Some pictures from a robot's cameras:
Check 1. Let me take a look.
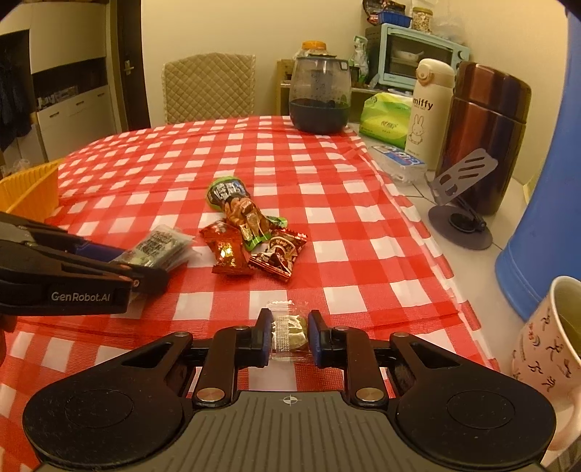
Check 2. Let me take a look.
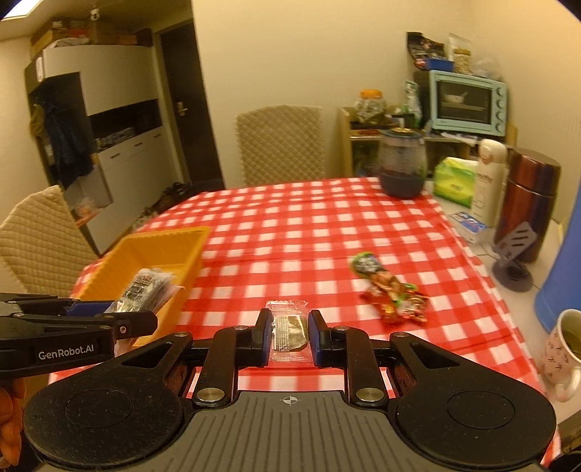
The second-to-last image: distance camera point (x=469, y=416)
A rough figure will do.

42 mm

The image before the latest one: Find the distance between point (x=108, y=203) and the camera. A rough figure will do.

304 mm

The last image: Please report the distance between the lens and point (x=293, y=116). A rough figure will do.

1212 mm

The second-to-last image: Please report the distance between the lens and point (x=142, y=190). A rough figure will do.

325 mm

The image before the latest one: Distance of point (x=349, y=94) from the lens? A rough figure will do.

466 mm

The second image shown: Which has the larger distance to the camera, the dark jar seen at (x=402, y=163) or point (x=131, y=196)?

Point (x=131, y=196)

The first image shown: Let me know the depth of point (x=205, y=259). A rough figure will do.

229 mm

